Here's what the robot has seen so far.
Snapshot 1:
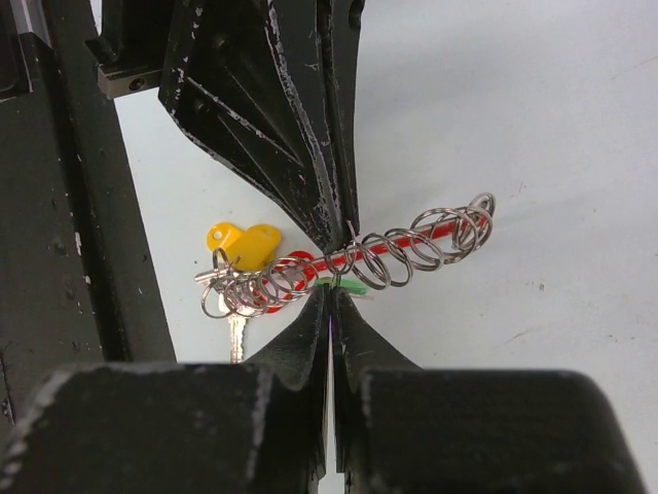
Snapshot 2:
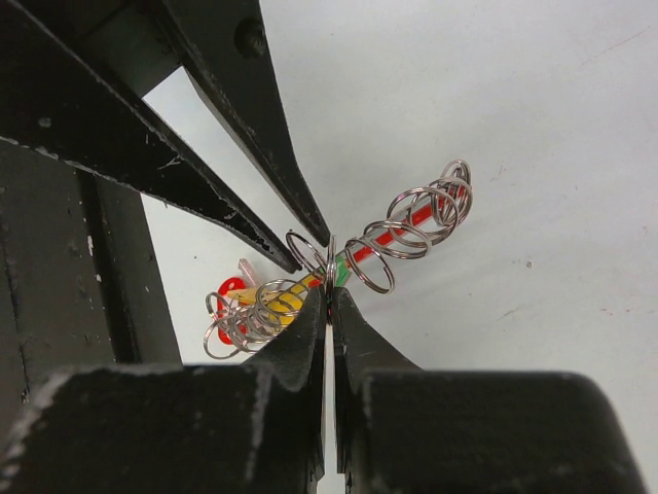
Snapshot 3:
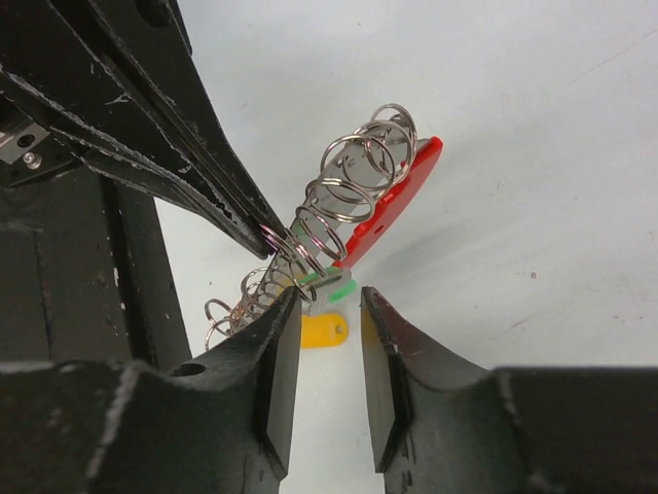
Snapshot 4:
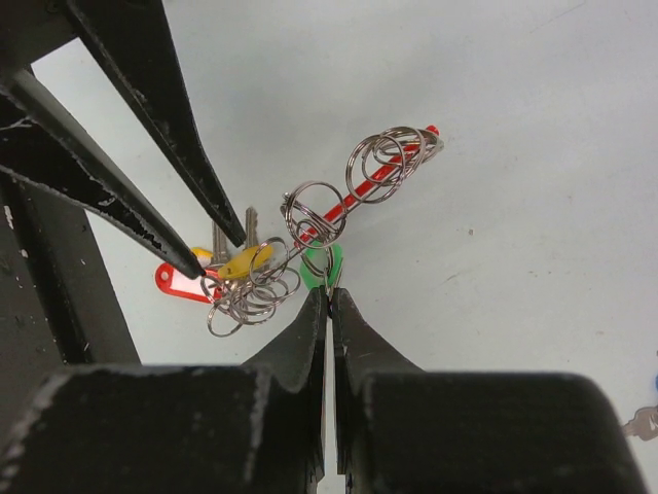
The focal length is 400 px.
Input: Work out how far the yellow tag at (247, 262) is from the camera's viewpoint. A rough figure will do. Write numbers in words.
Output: two hundred seventy-one millimetres
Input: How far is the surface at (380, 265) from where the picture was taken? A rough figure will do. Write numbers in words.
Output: two hundred eighty-nine millimetres
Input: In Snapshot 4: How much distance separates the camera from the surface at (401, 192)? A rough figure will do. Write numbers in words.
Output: two hundred ninety-two millimetres
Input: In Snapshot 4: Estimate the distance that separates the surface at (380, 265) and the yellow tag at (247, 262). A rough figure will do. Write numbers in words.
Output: ninety-four millimetres
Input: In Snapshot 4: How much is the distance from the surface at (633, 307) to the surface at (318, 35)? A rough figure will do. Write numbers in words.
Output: three hundred twenty-one millimetres
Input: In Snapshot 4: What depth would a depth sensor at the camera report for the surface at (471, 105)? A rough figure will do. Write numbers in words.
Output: three hundred millimetres
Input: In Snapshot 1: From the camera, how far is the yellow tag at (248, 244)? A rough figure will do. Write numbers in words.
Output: two hundred fifty-eight millimetres
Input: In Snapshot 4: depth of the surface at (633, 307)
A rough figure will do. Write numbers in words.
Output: three hundred seventeen millimetres
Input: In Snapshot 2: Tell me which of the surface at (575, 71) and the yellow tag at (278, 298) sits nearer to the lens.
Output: the yellow tag at (278, 298)
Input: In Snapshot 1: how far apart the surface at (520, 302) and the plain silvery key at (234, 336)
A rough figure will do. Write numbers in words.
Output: one hundred ninety-five millimetres
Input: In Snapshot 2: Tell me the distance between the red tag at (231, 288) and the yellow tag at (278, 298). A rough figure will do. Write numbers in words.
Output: forty-two millimetres
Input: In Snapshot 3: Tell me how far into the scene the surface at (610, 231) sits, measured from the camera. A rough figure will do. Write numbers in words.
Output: two hundred eighty-two millimetres
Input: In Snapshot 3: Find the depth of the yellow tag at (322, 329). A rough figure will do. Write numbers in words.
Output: two hundred eighty-one millimetres
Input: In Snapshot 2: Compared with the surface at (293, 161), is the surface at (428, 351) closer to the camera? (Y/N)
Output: N
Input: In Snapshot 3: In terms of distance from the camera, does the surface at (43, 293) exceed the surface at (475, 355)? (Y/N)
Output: Y
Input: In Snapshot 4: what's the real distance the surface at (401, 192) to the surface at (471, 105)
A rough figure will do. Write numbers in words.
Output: eighty-seven millimetres
